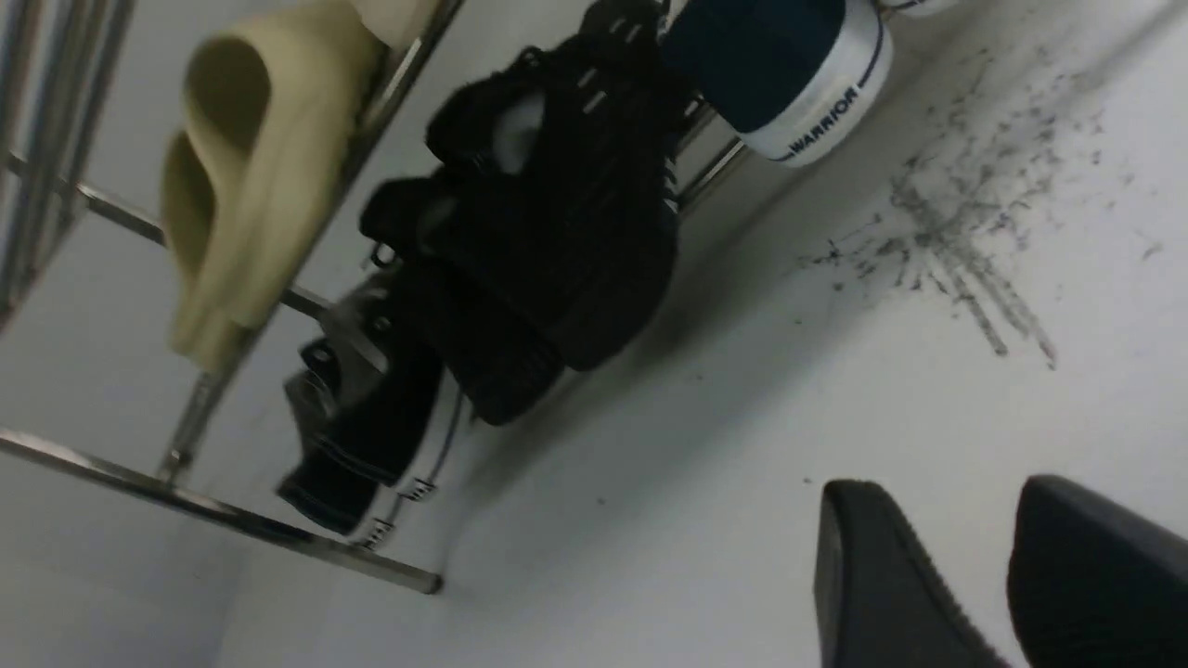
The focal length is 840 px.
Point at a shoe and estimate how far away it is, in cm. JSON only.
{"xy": [785, 61], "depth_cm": 32.8}
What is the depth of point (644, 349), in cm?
52.7
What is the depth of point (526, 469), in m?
0.607
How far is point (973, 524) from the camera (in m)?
0.281
